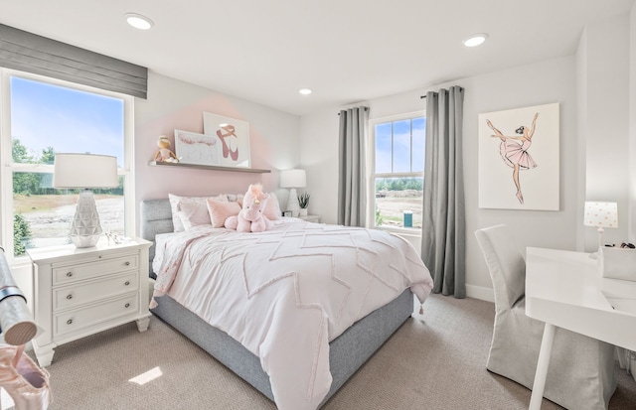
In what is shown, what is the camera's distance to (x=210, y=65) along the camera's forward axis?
2920 mm

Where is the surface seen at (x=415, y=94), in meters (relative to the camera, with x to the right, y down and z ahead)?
(1.26, -1.42, 3.65)

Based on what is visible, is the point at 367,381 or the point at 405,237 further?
the point at 405,237

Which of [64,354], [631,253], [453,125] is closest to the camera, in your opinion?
[631,253]

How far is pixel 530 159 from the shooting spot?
2885mm

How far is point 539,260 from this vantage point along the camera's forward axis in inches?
71.6

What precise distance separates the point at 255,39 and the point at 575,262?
2.86m

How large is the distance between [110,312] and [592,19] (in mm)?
4286

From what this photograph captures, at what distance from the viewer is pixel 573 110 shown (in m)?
2.69

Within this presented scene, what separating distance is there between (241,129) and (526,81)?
336 centimetres

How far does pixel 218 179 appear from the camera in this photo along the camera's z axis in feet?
12.2

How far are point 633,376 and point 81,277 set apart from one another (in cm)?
377

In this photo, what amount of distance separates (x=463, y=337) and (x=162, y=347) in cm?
238

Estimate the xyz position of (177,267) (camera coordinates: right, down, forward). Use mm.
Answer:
(-1101, 490, 2225)

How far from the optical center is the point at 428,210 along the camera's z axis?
11.4 ft

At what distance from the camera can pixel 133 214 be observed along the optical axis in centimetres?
296

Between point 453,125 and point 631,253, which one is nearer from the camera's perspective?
point 631,253

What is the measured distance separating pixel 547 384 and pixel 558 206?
1.87m

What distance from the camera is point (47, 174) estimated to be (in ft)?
8.20

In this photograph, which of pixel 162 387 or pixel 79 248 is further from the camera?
pixel 79 248

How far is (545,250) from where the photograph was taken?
2047 millimetres

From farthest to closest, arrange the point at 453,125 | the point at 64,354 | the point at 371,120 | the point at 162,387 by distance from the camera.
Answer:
1. the point at 371,120
2. the point at 453,125
3. the point at 64,354
4. the point at 162,387

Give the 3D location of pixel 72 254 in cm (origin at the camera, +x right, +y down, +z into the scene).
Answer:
(-172, 35, 199)
